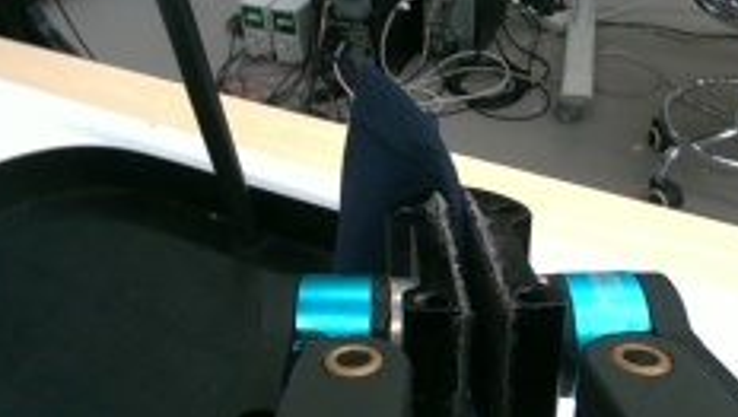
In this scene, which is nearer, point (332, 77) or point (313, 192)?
point (313, 192)

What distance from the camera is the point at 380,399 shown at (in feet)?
0.206

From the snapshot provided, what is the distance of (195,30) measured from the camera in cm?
26.0

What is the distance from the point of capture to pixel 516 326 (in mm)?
78

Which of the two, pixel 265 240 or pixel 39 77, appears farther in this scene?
pixel 39 77

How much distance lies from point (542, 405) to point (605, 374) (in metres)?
0.018

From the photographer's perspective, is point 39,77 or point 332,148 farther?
point 39,77

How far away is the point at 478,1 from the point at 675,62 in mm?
528

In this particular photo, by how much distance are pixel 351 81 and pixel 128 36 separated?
80.6 centimetres

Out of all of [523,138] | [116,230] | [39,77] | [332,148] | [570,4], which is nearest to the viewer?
[116,230]

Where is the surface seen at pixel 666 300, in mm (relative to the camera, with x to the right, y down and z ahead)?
(36, 11, 82)

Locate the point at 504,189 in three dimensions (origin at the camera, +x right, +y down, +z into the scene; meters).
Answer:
(0.079, -0.011, 0.400)

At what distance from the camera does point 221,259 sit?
34.1cm

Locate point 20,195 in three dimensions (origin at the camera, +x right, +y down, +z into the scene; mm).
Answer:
(-188, -7, 376)

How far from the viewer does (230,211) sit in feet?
1.067

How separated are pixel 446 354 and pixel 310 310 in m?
0.017

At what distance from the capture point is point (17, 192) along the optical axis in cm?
37.5

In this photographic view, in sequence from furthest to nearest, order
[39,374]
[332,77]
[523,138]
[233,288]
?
[332,77]
[523,138]
[233,288]
[39,374]

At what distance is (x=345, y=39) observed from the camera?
166.5 centimetres

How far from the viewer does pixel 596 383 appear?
0.213ft

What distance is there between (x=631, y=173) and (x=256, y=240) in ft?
4.012

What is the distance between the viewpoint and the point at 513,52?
6.011 feet

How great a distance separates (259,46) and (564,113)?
80.9 cm
